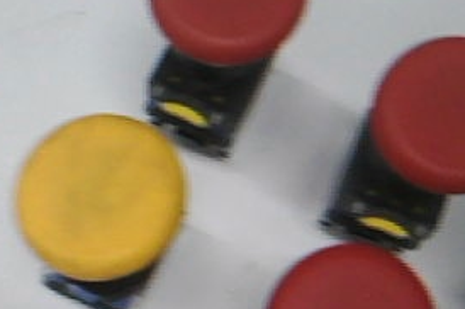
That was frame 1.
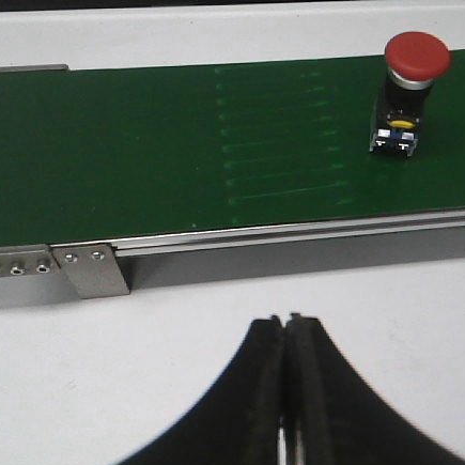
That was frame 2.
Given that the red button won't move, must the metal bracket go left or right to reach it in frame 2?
right

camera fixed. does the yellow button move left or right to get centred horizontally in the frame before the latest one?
right

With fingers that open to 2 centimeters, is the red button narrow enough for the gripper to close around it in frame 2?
no

